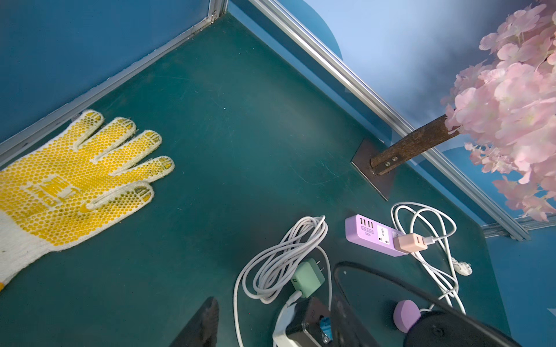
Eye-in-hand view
On which side of the green charger located at (309, 278), right or left as the camera sees it, should a brace go so it doesn't tip when the gripper pushes it sideways?
Answer: right
Which direction, right or left as seen in the image, should the yellow dotted glove located at (68, 185) be nudged to get it closer to the purple power strip located at (372, 234)?
Answer: right
In a depth map from this camera where larger values mean farther, would the yellow dotted glove located at (68, 185) have a smaller value than the purple power strip located at (372, 234)?
Answer: yes
Does nudging the green charger located at (309, 278) toward the left edge of the picture mean closing in on the yellow dotted glove located at (68, 185) sideways?
Answer: yes
First claim: the purple power strip located at (372, 234) is nearer the camera than the yellow dotted glove located at (68, 185). Second claim: the yellow dotted glove located at (68, 185) is nearer the camera than the purple power strip located at (372, 234). Which is true, the second claim or the first claim?
Answer: the second claim
